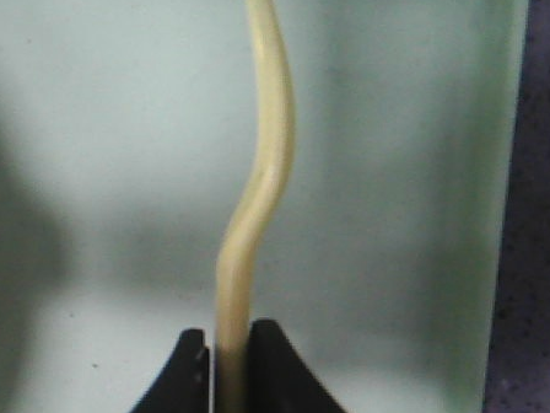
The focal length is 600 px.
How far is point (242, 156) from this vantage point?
0.501 ft

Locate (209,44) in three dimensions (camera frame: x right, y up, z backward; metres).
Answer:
(-0.016, 0.040, -0.149)

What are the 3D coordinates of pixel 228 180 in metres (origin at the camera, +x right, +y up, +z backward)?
(-0.012, 0.007, -0.153)

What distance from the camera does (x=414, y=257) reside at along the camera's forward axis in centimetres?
15.8

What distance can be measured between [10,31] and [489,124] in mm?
118

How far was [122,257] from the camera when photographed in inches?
6.07

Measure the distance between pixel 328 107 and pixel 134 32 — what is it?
0.169 ft

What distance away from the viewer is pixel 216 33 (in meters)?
0.15

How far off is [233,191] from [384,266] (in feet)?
0.14

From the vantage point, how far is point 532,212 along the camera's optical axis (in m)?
0.16

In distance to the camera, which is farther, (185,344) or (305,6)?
(305,6)

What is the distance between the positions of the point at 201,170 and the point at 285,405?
0.08 m

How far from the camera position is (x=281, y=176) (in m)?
0.15

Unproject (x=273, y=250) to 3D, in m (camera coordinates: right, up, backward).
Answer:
(-0.001, -0.011, -0.156)

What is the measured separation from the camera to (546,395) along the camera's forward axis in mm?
167

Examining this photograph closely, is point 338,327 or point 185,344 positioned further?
point 338,327

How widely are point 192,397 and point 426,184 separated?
9.2cm

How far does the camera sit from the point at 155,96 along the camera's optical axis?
0.491 ft

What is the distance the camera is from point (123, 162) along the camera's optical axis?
151 millimetres

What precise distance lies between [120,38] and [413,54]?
7.2cm

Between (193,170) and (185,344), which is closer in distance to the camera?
(185,344)
